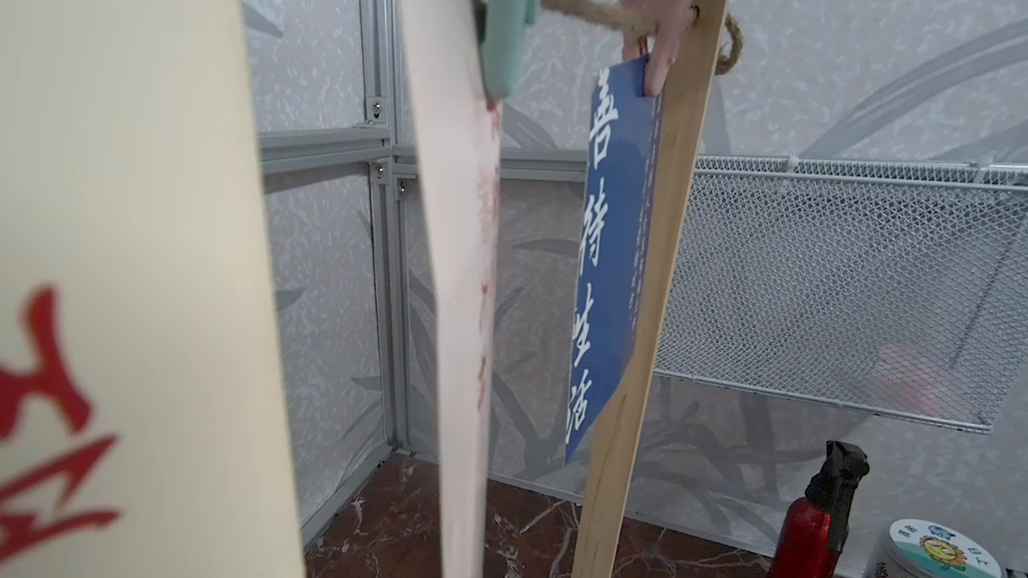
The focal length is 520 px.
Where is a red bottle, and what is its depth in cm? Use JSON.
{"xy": [816, 524], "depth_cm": 46.1}
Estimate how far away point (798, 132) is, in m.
0.487
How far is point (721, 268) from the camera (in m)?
0.547
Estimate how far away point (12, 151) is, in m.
0.040
